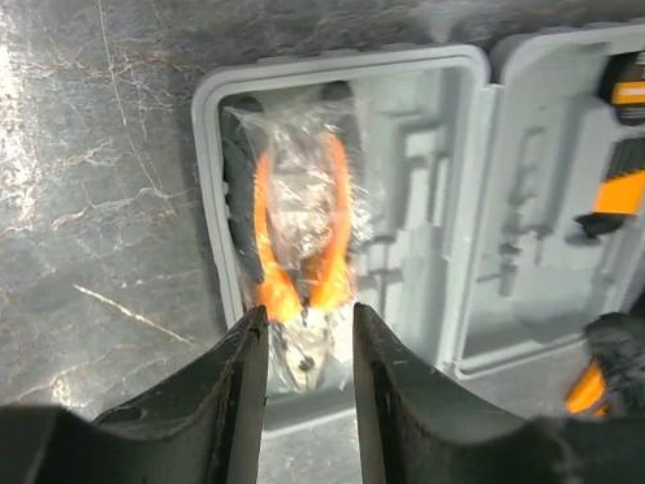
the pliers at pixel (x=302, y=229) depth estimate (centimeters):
21.7
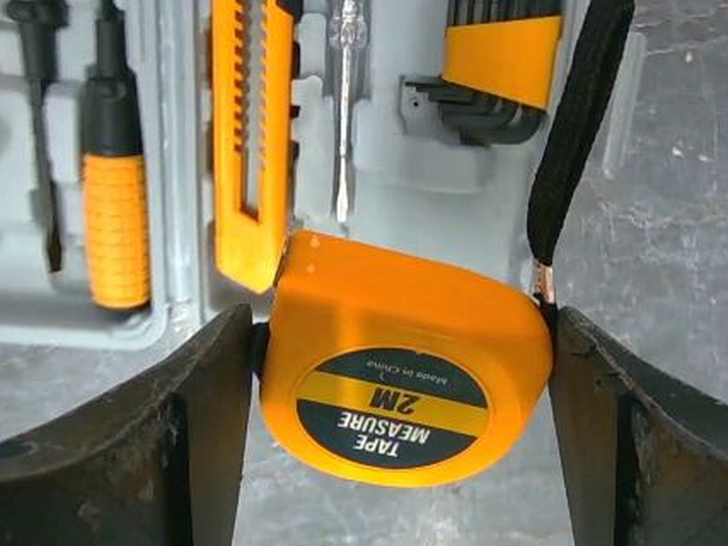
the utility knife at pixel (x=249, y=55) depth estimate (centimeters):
20.7
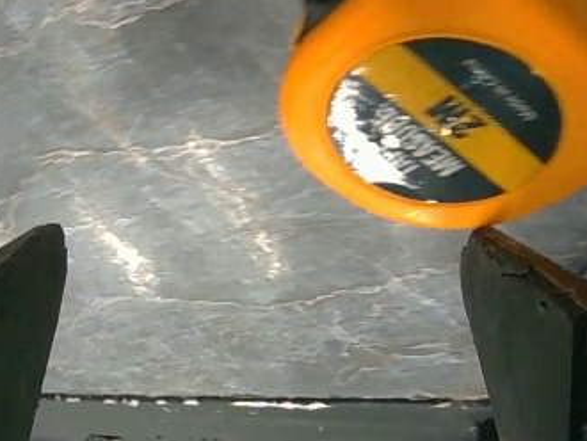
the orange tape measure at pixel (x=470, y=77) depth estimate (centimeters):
11.3
